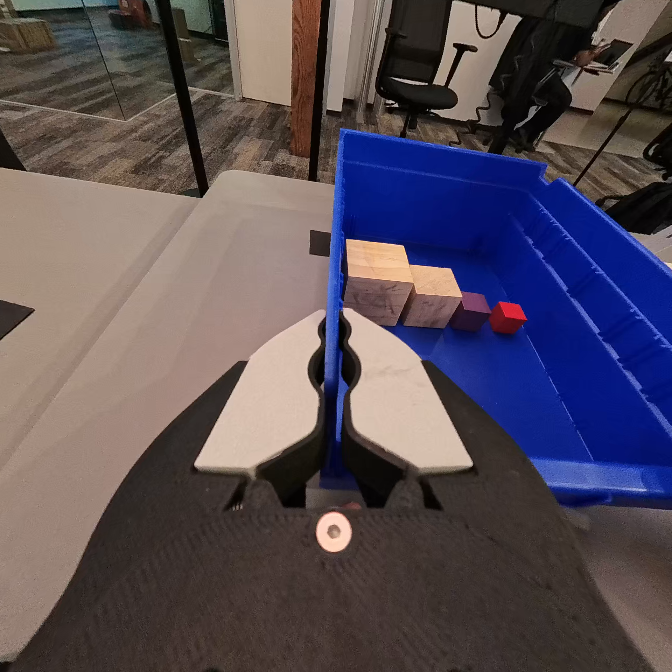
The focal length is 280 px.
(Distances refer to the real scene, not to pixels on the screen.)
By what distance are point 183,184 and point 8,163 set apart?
1426 millimetres

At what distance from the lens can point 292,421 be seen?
73 millimetres

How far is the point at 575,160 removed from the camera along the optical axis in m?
3.48

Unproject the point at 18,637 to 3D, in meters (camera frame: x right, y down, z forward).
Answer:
(-0.131, 0.125, 0.116)

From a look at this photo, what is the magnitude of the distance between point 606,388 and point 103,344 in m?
0.36

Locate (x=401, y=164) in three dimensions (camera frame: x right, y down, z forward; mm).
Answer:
(66, -174, 286)

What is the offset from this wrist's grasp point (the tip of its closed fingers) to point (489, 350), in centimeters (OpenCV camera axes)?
(13.5, 2.3, 10.6)

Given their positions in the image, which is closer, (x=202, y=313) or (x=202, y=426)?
(x=202, y=426)

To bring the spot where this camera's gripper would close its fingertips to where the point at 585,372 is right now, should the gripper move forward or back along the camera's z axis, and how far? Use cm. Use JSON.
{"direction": "forward", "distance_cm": 6.8}

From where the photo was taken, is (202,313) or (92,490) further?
(202,313)

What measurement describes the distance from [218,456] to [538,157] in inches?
180.02

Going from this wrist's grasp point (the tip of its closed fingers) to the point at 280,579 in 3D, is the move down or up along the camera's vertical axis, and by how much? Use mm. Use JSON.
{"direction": "down", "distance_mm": 48}

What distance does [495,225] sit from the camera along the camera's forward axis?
1.065 feet

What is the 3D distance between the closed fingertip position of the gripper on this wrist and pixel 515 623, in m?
0.12

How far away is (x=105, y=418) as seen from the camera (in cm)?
17.4

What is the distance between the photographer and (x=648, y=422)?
169 millimetres

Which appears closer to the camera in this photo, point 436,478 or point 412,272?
point 436,478

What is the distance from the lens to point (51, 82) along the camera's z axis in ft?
8.59

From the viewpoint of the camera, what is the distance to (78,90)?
2.58 meters

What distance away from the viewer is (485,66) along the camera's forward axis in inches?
128.66

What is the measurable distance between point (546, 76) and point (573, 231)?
13.265ft

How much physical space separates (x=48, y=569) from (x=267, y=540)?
6.45 inches

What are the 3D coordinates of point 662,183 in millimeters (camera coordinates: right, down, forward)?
(2090, -975, 1808)

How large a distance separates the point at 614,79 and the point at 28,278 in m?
7.73

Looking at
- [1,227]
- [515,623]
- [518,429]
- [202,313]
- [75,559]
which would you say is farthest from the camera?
[1,227]

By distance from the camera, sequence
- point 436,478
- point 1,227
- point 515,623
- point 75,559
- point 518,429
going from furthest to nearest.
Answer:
point 1,227 > point 518,429 > point 75,559 > point 436,478 > point 515,623

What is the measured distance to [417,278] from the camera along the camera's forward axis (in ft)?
0.78
